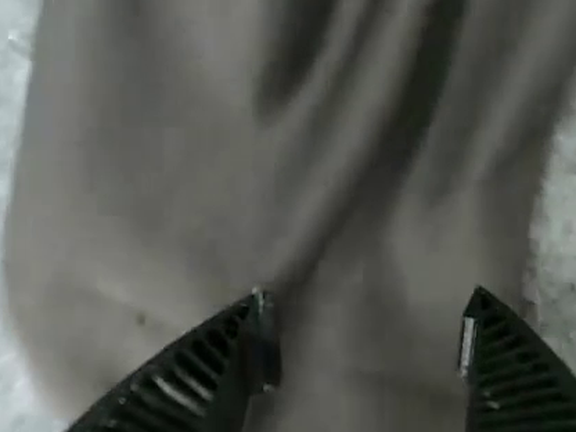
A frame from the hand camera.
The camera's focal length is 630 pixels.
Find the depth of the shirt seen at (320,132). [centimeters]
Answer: ~15.1 cm
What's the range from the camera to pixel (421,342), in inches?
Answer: ~6.2 in
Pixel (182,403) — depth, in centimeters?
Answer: ~9.7 cm
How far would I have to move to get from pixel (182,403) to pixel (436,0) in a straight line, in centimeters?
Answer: ~10.5 cm
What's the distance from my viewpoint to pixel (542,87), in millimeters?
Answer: ~150 mm
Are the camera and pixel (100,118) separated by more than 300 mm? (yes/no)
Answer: no
